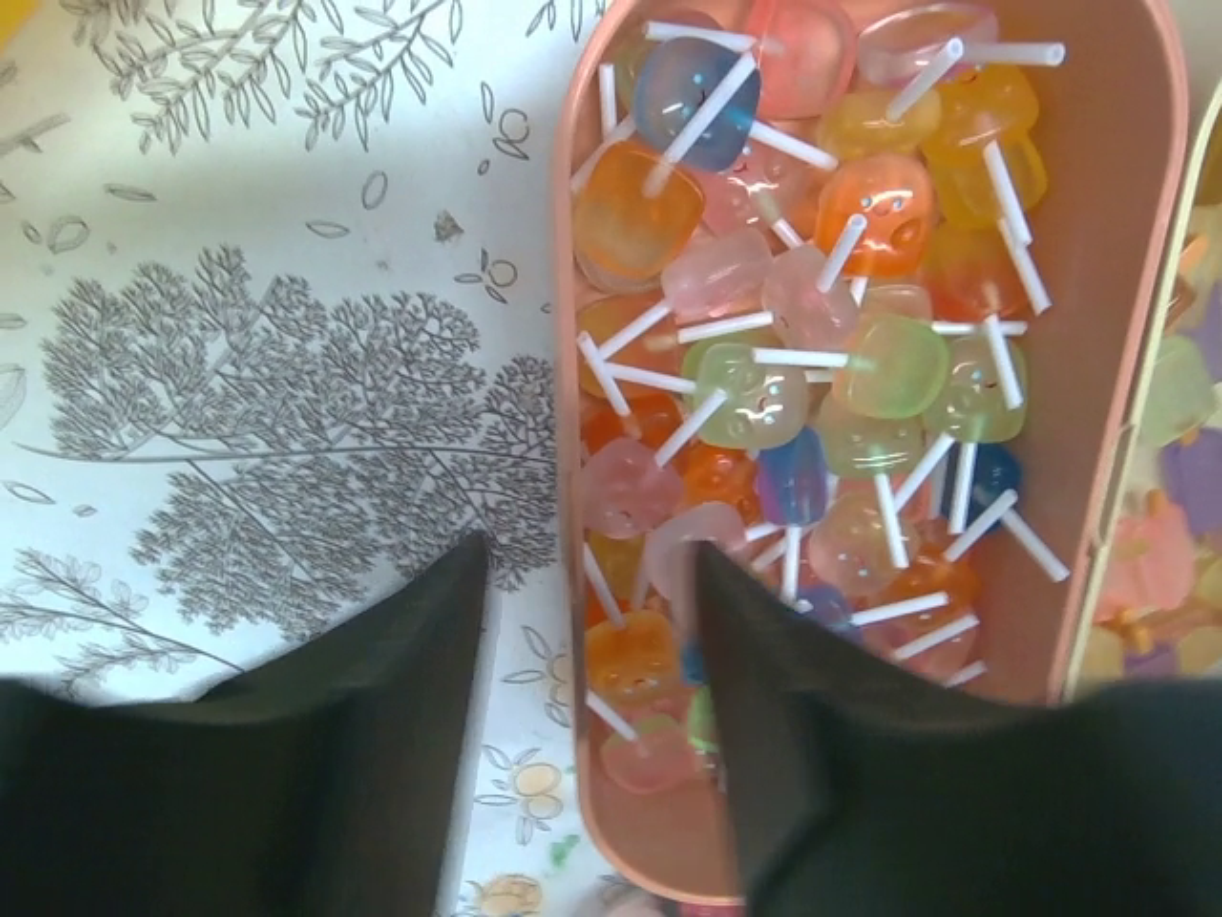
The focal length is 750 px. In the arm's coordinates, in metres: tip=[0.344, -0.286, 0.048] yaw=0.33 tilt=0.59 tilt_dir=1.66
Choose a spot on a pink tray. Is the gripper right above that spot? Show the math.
Pink tray: pixel (1114, 123)
Where the gripper would land: (585, 545)
Error right in the image ≈ 0.088 m
Error up in the image ≈ 0.080 m
Image right, in the arm's axes = (cos(yaw), sin(yaw)) = (cos(0.33), sin(0.33)) = (0.946, 0.324)
Image up, in the arm's axes = (-sin(yaw), cos(yaw)) = (-0.324, 0.946)
Move = error right × image right + error up × image up = 0.088 × (0.946, 0.324) + 0.080 × (-0.324, 0.946) = (0.057, 0.104) m
New position = tip + move = (0.344, -0.286) + (0.057, 0.104) = (0.401, -0.182) m
Distance to move = √(0.057² + 0.104²) = 0.119 m
Lined up (within 0.02 m)? 0.119 ≥ 0.02, so no
